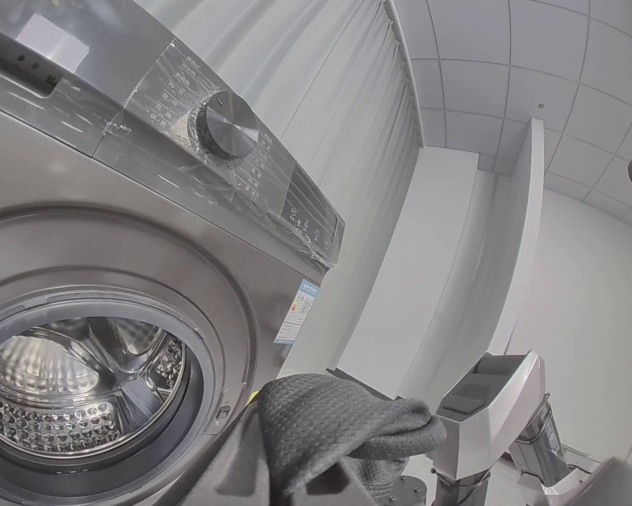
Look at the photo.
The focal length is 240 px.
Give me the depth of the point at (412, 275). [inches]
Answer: It's 98.4 in away.
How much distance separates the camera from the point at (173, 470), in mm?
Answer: I'd say 248 mm.
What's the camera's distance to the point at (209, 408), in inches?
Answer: Roughly 10.9 in.
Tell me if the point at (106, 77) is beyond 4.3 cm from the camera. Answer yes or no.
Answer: yes
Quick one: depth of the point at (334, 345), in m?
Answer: Maybe 2.202 m.
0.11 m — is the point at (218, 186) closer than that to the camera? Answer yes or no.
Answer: no
